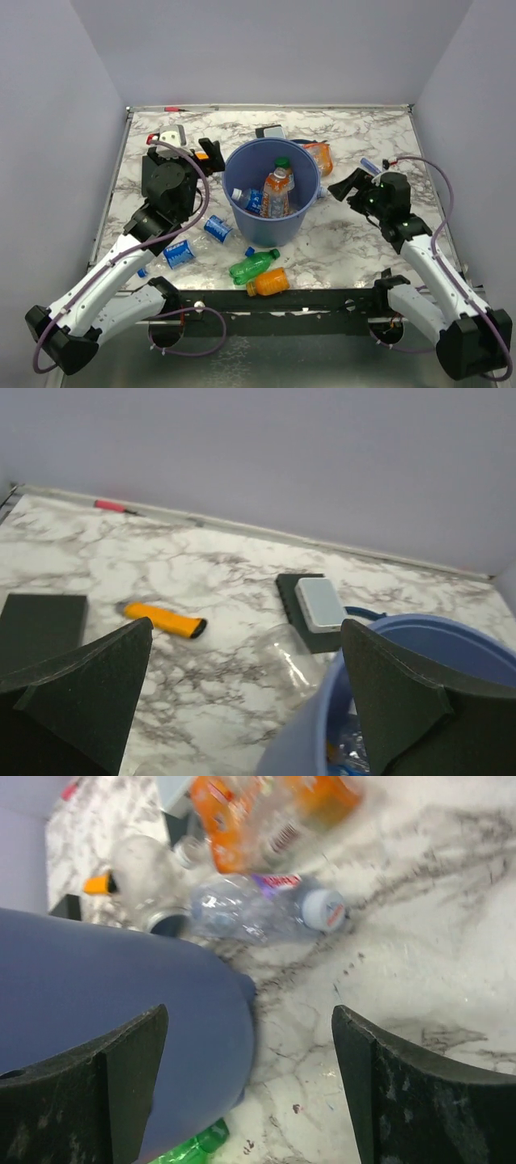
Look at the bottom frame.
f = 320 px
How far left or right should I steer the arm to line up with the bin near <97, 987>?
A: left 9.4 cm B: right 9.4 cm
Answer:
A
What is the depth value of the bin near <97, 987>?
A: 71.5 cm B: 19.3 cm C: 29.8 cm D: 46.2 cm
Answer:
B
